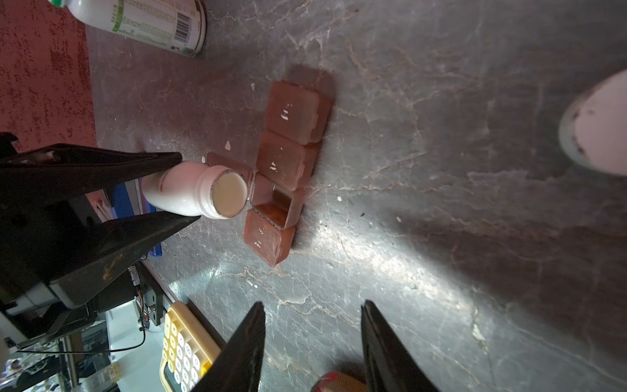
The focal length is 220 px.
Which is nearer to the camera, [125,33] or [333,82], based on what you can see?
[333,82]

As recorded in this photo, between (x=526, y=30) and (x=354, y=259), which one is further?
(x=354, y=259)

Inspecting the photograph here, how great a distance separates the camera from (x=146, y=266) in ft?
1.327

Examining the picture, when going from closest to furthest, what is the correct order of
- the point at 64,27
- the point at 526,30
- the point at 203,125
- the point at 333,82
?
the point at 526,30 < the point at 333,82 < the point at 203,125 < the point at 64,27

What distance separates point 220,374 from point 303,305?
123 millimetres

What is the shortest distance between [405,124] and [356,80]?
0.038 metres

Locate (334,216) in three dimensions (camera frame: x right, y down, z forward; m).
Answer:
(0.017, 0.017, 0.149)

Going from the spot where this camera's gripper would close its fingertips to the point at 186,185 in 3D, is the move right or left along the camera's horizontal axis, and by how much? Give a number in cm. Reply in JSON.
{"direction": "left", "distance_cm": 7.1}

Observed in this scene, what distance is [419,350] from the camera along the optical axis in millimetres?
126

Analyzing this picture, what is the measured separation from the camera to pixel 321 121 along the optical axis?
13.1 centimetres

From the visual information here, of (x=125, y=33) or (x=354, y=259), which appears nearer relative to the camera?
(x=354, y=259)

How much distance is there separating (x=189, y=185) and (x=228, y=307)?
0.174 meters

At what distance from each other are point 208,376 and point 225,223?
7.04 inches

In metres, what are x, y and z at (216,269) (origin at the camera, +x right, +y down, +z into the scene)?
(-0.107, 0.085, 0.253)

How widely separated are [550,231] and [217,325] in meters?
0.305

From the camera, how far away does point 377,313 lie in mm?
85

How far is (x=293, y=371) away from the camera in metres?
0.194

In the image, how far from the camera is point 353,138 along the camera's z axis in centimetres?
13.4

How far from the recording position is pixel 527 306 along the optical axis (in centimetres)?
9.6

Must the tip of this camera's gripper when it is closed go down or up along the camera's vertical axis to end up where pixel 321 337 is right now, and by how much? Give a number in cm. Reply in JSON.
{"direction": "down", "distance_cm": 5.5}

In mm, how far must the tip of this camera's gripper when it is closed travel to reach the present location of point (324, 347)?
98

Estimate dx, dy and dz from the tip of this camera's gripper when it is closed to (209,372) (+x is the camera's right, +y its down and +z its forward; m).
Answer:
(-0.027, -0.002, -0.032)

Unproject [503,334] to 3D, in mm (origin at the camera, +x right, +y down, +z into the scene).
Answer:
(90, 62, 102)

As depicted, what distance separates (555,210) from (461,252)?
37 millimetres

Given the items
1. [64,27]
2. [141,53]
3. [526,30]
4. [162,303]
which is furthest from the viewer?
[64,27]

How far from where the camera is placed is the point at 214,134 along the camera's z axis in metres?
0.222

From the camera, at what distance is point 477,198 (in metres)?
0.102
